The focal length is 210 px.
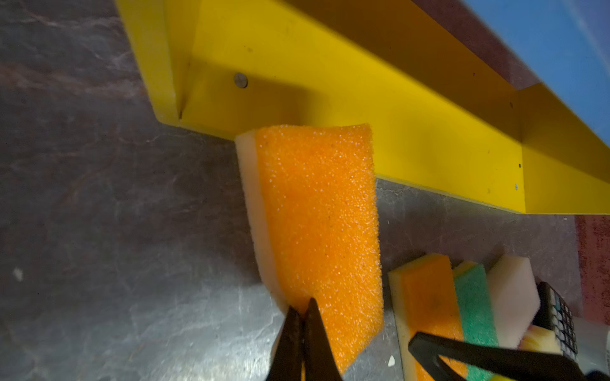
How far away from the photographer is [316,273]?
9.2cm

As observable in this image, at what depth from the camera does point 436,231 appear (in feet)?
0.832

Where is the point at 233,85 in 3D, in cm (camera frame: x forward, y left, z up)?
(14.2, 4.6, 6.4)

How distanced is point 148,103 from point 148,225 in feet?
0.227

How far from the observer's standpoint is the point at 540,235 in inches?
15.54

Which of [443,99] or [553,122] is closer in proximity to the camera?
[443,99]

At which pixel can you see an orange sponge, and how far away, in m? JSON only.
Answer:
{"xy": [314, 224], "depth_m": 0.092}

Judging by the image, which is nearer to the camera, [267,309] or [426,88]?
[267,309]

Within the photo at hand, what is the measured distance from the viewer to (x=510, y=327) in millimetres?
275

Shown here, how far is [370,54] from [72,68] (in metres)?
0.213

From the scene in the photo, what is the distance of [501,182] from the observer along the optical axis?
12.39 inches

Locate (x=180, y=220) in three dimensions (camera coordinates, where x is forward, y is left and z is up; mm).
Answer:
(133, 76, -18)

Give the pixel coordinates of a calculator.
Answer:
[558, 313]

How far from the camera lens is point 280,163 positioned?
8.5 cm

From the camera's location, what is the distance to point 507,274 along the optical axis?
28.9 cm

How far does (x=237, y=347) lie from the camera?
0.142m

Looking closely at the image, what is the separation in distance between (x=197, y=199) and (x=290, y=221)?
3.23 inches

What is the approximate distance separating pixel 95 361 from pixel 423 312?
24.4cm

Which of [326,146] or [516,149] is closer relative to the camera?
[326,146]
